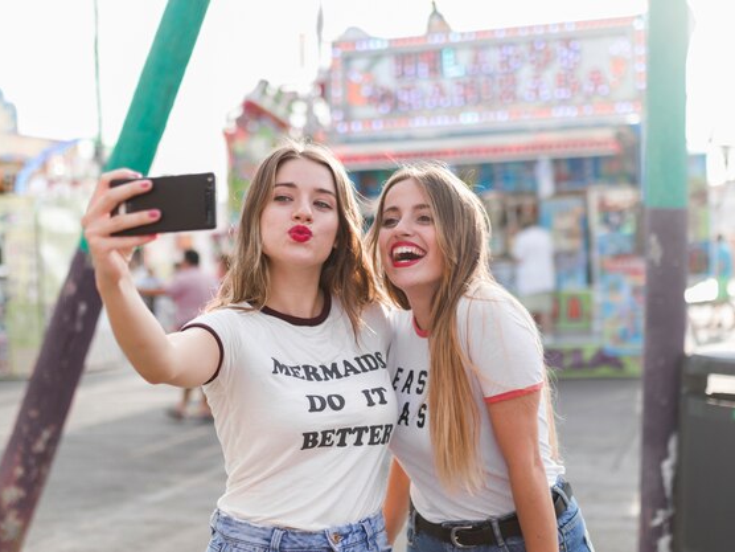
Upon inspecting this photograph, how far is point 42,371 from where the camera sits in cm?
323

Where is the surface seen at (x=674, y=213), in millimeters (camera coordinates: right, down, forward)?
(1227, -248, 3570)

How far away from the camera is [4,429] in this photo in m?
8.80

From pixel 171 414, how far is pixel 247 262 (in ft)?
23.4

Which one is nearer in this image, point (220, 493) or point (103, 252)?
point (103, 252)

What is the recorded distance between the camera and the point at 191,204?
1.77 meters

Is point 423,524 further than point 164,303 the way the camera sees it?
No

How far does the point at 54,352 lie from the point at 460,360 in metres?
1.65

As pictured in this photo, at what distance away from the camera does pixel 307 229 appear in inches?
92.8

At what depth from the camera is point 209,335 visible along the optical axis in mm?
2160

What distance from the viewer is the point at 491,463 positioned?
2391 millimetres

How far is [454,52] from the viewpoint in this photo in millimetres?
12898

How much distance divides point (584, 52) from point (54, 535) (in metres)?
9.65

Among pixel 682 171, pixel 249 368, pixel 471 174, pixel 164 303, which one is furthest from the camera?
pixel 164 303

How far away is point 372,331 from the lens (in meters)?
2.51

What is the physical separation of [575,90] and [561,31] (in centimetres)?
84

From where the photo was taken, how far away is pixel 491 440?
2.40 metres

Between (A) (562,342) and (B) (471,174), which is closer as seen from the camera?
(B) (471,174)

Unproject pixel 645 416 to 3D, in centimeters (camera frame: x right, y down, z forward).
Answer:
(112, 56, 360)

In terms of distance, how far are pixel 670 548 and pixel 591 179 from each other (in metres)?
10.1

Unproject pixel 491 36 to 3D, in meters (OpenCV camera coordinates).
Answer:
(1.76, -3.41, 12.75)

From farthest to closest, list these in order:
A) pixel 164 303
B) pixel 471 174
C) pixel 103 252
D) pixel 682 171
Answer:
pixel 164 303 > pixel 682 171 > pixel 471 174 > pixel 103 252

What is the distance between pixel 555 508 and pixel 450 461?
1.24 feet
